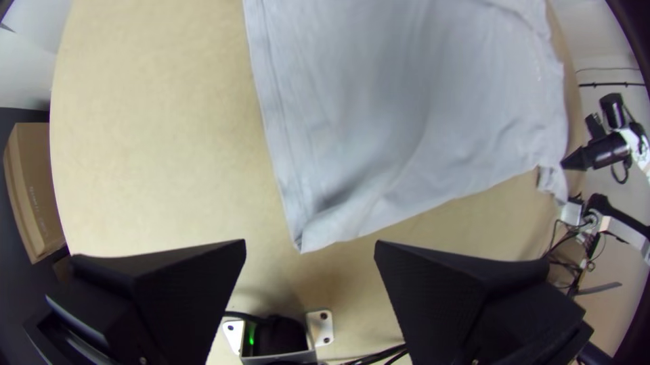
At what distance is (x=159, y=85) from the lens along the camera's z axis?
16.2cm

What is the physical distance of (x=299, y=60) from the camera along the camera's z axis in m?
0.177

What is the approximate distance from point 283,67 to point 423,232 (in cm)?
21.0

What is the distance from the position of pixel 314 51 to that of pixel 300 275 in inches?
7.96

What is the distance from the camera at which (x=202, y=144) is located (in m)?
0.177

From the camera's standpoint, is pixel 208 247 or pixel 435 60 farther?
pixel 435 60

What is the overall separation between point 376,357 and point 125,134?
387 mm

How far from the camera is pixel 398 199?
21.1 cm

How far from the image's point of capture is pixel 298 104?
0.185 meters

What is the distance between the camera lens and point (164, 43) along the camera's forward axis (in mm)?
155

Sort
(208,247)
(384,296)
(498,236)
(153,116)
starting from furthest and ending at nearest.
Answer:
(498,236) > (384,296) > (153,116) > (208,247)

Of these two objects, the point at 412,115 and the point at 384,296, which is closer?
the point at 412,115

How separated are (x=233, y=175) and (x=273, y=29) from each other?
0.430 ft

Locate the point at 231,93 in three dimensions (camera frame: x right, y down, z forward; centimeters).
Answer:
(-6.5, -7.6, 17.5)

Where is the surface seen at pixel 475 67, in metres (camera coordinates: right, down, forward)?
(0.202, -0.144, 0.205)

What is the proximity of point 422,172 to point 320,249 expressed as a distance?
0.404 ft

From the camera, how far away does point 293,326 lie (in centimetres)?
19.6

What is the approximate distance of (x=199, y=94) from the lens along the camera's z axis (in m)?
0.170

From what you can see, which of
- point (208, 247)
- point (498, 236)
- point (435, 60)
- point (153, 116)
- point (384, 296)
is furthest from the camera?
point (498, 236)

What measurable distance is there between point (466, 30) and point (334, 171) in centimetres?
25.5

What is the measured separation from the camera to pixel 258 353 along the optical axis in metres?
0.152

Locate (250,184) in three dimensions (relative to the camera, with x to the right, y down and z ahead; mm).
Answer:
(-49, 0, 188)

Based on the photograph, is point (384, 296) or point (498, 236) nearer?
point (384, 296)
